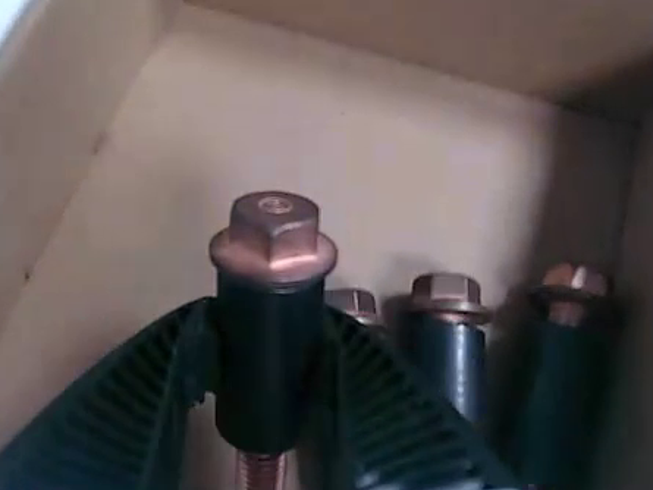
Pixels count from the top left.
How much distance lies between the surface at 131,471 and the surface at 495,123, point to point? (in inches) Answer: 6 in
the depth at the surface at 416,291? (in inches) Answer: 7 in
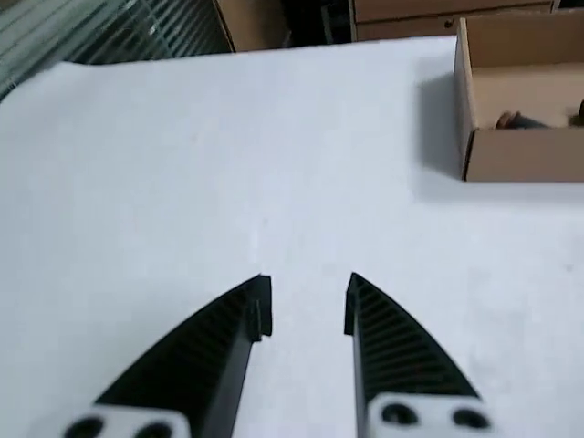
How much distance lies between the surface at 221,145 and the surface at 339,55, point to point? (in inches) Answer: 7 in
the depth at the surface at 339,55? (in inches) Answer: 17 in
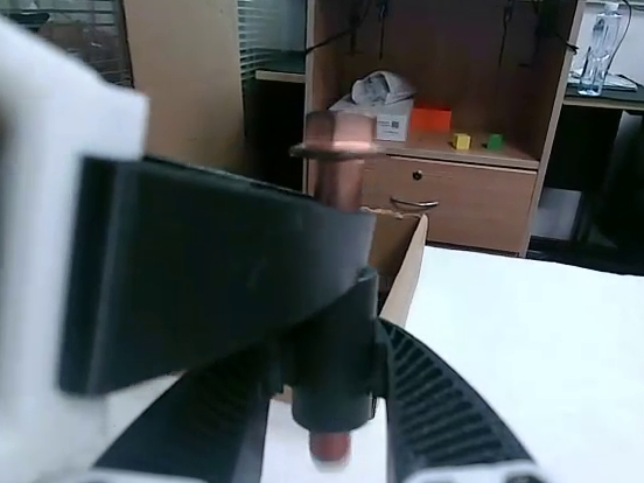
How much distance lies between the surface at 200,320 and the surface at 636,97, point to point? (in inches) Answer: 68 in
the depth at the surface at 636,97? (in inches) Answer: 58 in
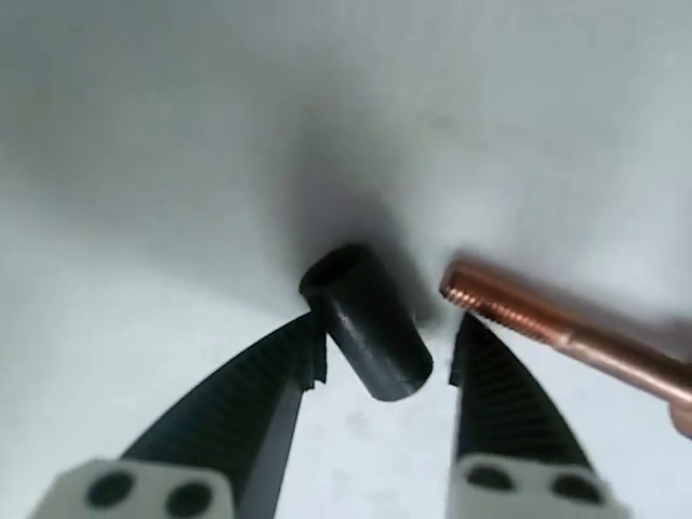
How much distance lies between the surface at 520,193 and the surface at 544,268, point to point? (in inches) Answer: 1 in
the depth at the surface at 221,453? (in inches) Answer: 3 in
